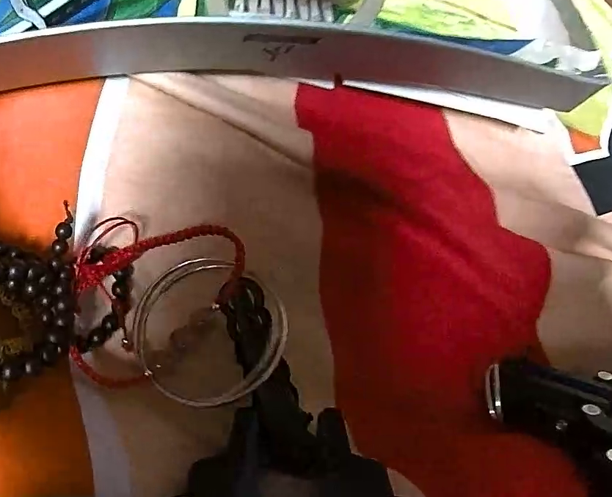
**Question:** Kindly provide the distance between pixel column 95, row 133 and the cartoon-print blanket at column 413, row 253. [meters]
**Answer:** 0.122m

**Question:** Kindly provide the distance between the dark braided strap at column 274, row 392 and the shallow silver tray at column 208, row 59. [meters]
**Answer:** 0.109m

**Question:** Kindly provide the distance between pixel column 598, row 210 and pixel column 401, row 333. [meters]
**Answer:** 0.181m

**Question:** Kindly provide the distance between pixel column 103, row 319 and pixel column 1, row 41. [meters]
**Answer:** 0.091m

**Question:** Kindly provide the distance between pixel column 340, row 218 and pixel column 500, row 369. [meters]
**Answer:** 0.085m

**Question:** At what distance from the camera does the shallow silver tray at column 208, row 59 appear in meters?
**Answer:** 0.142m

